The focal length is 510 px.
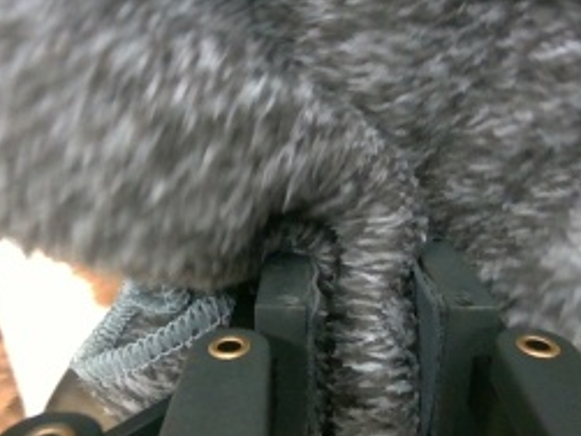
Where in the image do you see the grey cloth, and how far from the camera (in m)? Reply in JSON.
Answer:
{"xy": [366, 339], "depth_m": 0.084}

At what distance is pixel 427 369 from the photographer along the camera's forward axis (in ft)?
0.27

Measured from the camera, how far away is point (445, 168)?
0.09m

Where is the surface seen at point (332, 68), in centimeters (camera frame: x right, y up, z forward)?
(0.7, 2.5, 8.5)

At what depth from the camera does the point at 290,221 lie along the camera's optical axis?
90 millimetres

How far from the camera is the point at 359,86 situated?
3.40 inches

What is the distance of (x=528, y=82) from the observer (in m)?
0.09

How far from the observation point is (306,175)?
8.3 cm

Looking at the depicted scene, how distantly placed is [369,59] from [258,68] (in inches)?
0.80

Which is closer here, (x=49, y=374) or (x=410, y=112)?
(x=410, y=112)

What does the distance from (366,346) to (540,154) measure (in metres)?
0.05

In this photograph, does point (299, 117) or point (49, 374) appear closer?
point (299, 117)

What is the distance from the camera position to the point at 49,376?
122 mm

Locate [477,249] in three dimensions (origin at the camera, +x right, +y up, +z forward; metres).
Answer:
(0.037, -0.006, 0.099)

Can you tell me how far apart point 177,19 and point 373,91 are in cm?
3.4

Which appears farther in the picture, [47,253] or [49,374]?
[49,374]

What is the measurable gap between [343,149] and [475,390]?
4.3cm

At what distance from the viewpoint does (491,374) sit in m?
0.07
